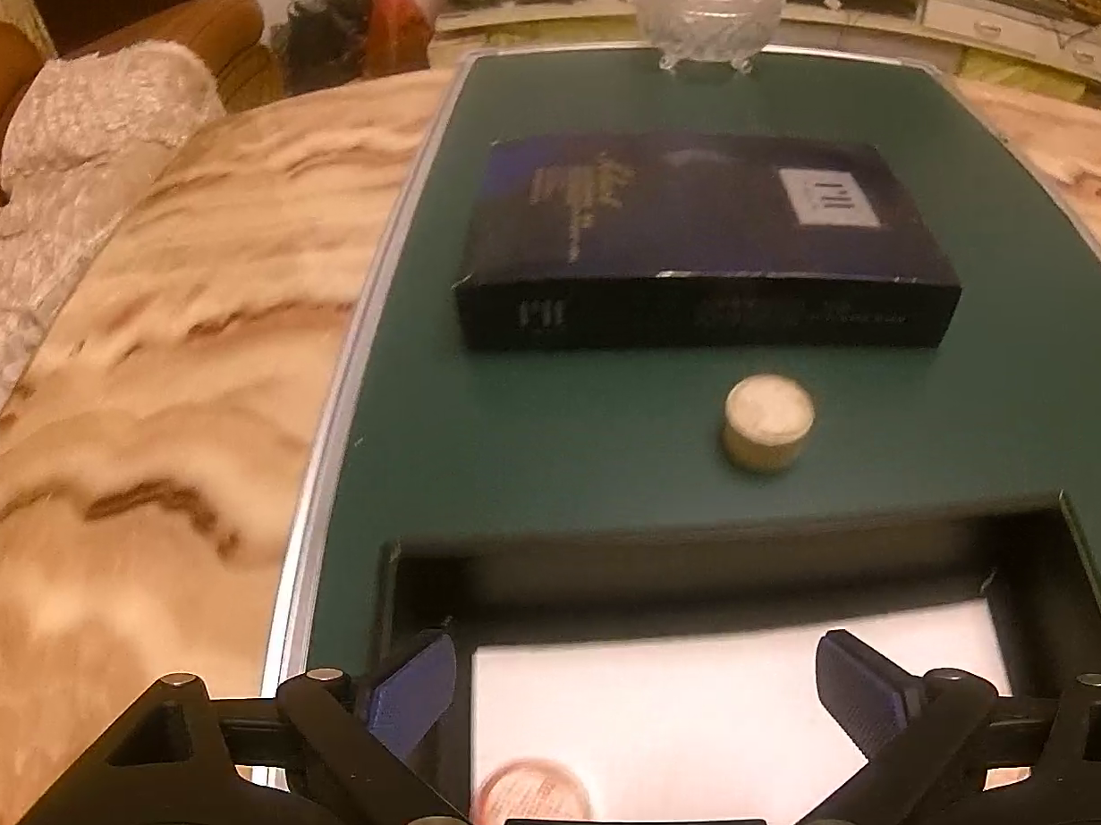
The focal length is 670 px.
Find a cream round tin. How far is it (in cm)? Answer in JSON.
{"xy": [769, 423], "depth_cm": 30.6}
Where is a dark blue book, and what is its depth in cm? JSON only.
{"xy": [707, 244], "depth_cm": 34.4}
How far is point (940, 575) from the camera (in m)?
0.274
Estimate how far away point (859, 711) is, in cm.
11.5
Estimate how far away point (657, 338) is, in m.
0.360
